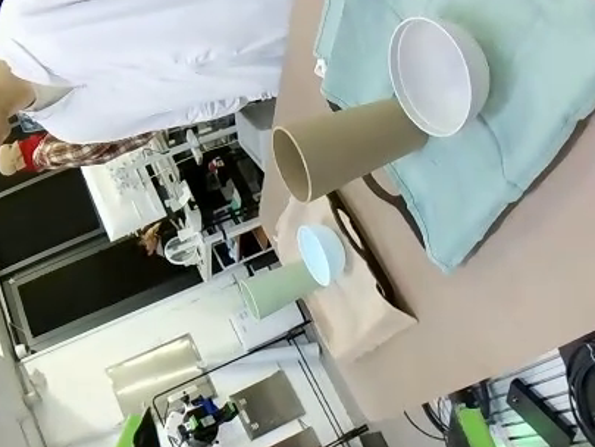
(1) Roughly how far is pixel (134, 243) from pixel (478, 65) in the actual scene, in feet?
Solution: 15.5 feet
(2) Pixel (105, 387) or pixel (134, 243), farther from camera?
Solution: Pixel (134, 243), I'd say.
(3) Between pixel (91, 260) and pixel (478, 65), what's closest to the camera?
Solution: Pixel (478, 65) is closer to the camera.
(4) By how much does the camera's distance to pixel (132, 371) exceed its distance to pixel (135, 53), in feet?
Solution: Just about 11.1 feet.
